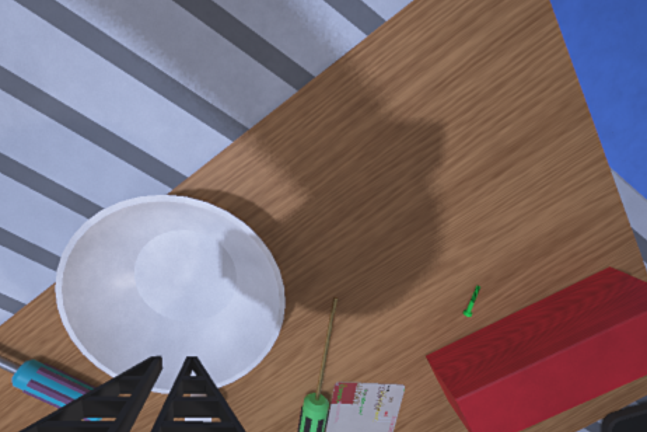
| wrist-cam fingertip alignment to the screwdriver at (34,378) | Left 12.5 centimetres / down 7.8 centimetres. |
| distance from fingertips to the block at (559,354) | 22.3 centimetres. |
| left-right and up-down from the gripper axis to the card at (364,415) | Right 9.6 centimetres / down 13.5 centimetres. |
